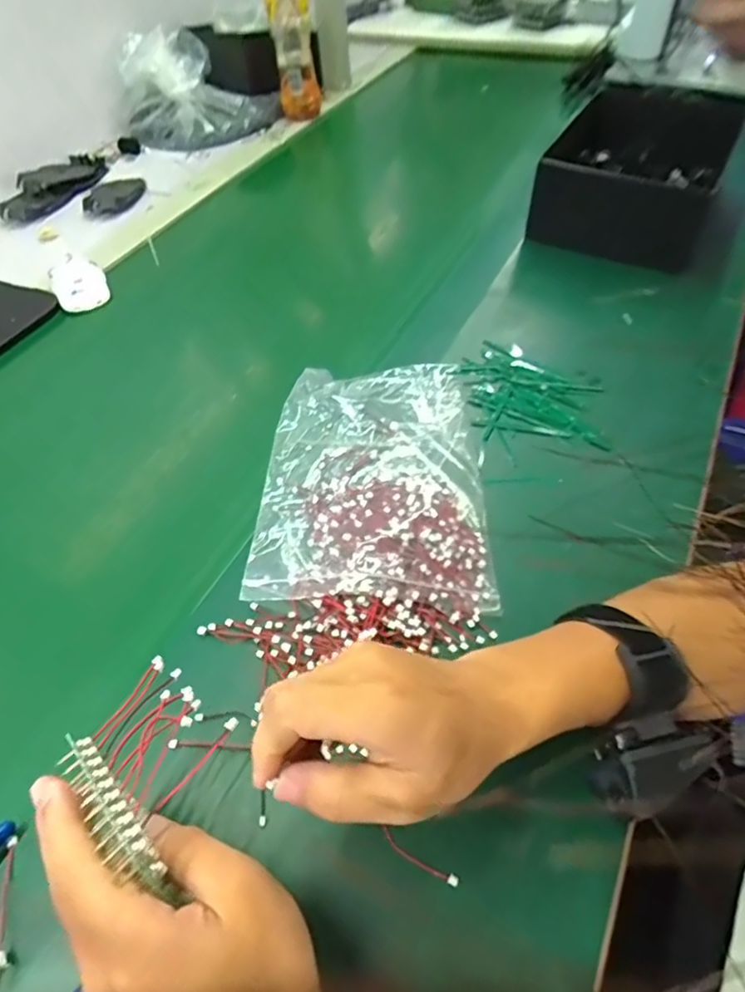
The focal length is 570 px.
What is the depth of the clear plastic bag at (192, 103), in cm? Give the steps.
Edge pixels: (124, 93), (278, 94)
Actual span ~ 24.5 cm
Span in the image = sqrt((278 - 124)**2 + (94 - 93)**2) = 154 px
Depth = focal length * actual span / span in the image = 570 * 24.5 / 154 = 90.7 cm
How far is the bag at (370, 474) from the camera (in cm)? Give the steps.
Edge pixels: (240, 588), (497, 588)
Actual span ~ 20.3 cm
Span in the image = 497 - 240 = 257 px
Depth = focal length * actual span / span in the image = 570 * 20.3 / 257 = 45.0 cm
